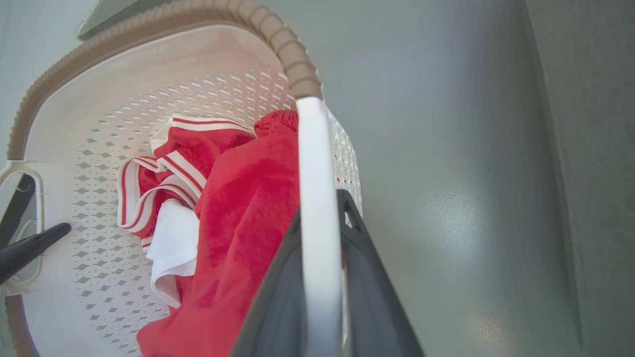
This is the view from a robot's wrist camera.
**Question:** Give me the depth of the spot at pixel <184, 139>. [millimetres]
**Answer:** Approx. 205 millimetres.

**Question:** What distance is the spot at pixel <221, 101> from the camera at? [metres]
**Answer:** Approx. 0.191 metres.

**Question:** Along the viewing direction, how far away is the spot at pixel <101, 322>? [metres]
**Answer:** Approx. 0.197 metres.

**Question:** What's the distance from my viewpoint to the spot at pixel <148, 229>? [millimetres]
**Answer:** Approx. 243 millimetres.

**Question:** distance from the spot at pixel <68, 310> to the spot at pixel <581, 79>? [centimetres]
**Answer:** Approx. 44.1 centimetres.

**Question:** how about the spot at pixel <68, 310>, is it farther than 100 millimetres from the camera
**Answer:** Yep.

